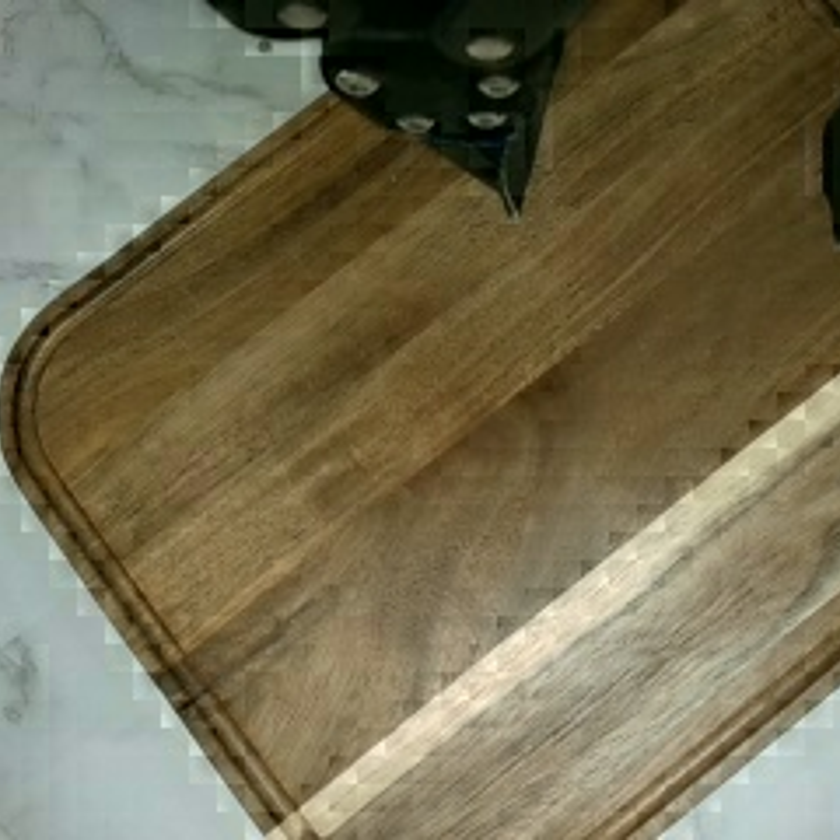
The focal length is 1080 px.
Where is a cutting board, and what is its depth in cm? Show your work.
Position in the image: (502, 495)
Edges: (348, 112), (804, 711)
Apparent size = √((804 - 348)² + (711 - 112)²) = 753 px
True size ≈ 30.8 cm
Depth = focal length × true size / apparent size = 1080 × 30.8 / 753 = 44.2 cm
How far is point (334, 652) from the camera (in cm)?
42.4
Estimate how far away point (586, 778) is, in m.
0.411
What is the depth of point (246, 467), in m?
0.440
